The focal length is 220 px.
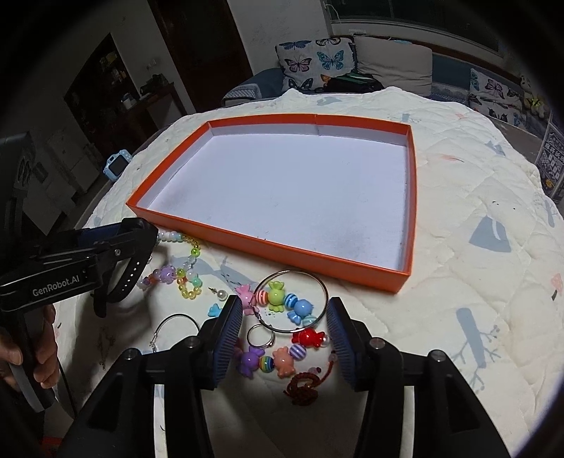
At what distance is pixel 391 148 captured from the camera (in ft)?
0.689

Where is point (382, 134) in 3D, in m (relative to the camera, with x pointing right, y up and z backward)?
(0.117, 0.129, -0.212)

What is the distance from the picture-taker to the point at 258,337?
0.131 metres

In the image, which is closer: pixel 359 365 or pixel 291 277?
pixel 359 365

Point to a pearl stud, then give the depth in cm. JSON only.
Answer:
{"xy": [221, 294], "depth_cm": 15.2}

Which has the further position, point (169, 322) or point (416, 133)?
point (416, 133)

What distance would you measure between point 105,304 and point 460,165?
39.5 centimetres

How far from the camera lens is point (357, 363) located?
67mm

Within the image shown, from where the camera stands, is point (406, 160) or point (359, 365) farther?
point (406, 160)

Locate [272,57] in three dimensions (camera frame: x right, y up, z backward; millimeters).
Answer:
(-101, 1723, -1453)

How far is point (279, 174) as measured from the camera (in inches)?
8.58

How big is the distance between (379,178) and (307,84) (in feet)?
5.295

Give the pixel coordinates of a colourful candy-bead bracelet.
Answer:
(282,299)

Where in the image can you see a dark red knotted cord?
(305, 386)

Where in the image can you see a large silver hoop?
[319, 281]

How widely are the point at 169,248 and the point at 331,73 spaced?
1722 mm

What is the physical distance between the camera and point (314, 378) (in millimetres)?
99

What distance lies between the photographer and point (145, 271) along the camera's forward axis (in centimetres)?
18.6

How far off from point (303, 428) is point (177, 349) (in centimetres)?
8.5

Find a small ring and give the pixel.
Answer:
(261, 336)

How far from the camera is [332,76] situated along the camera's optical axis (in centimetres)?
124.0

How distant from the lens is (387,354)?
2.62 inches
